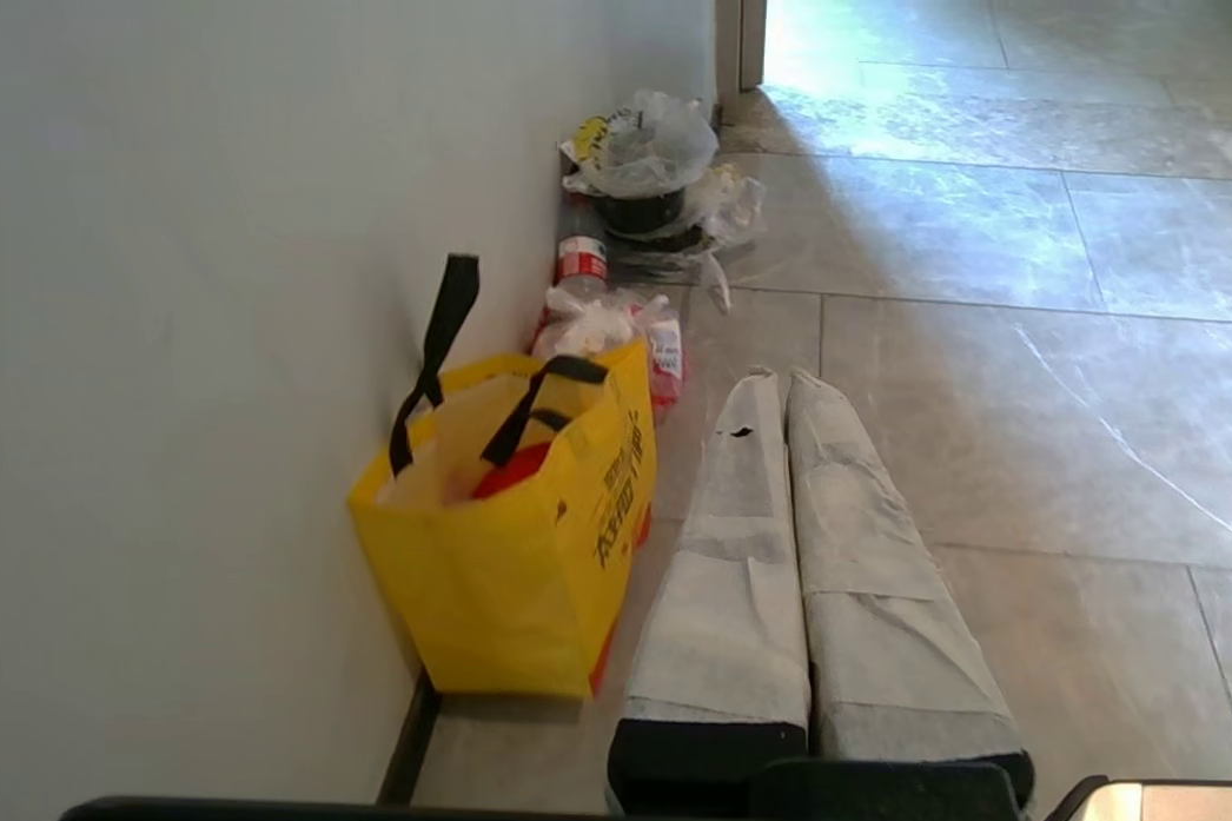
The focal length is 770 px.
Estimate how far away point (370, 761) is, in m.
0.633
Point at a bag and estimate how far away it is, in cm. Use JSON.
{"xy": [501, 569], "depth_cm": 58.6}
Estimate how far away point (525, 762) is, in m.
0.708
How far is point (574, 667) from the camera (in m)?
0.660
